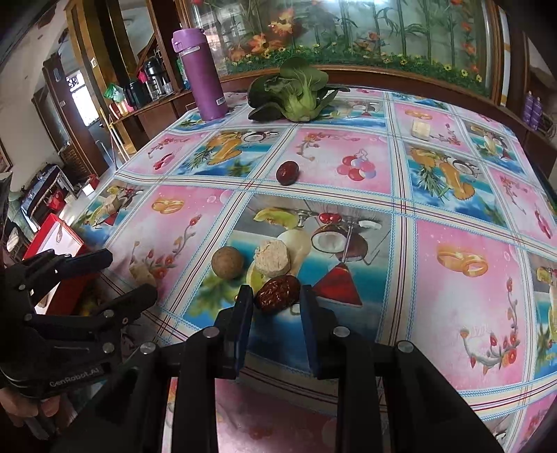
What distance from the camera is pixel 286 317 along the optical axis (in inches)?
4.77

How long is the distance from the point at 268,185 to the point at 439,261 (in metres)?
0.163

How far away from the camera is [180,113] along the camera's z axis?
1.138 metres

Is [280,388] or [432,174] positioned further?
[432,174]

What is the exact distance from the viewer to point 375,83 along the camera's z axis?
0.781 m

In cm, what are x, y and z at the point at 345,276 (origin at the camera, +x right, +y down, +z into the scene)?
(4.5, 2.6, 13.1)

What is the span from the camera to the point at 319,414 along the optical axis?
0.267 ft

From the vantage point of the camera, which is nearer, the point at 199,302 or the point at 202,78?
the point at 199,302

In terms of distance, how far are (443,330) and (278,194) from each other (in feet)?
0.558

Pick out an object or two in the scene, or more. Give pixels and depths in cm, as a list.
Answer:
- wrinkled red date (278, 293): 12.1 cm
- round brown fruit (227, 263): 13.2 cm
- tablecloth (453, 289): 10.5 cm

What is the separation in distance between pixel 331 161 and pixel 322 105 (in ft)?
0.485

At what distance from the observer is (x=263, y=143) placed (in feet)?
0.866

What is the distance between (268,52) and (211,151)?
1.071 metres

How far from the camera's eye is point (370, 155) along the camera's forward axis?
210mm

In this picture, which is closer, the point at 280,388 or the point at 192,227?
the point at 280,388

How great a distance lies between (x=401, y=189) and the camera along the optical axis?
170 millimetres

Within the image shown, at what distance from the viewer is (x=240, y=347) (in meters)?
0.075

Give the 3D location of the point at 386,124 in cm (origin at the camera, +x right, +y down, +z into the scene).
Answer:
(16.7, -16.8, 26.1)
